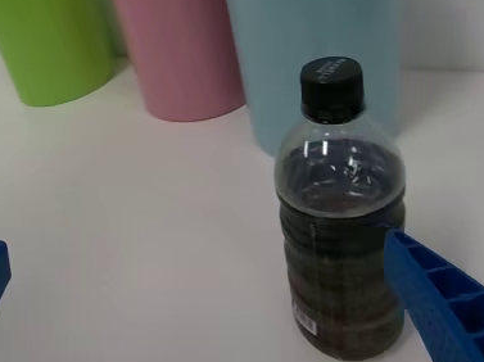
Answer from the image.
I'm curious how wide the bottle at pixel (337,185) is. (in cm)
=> Close to 6.3 cm.
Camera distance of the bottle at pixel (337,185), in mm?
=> It's 249 mm away.
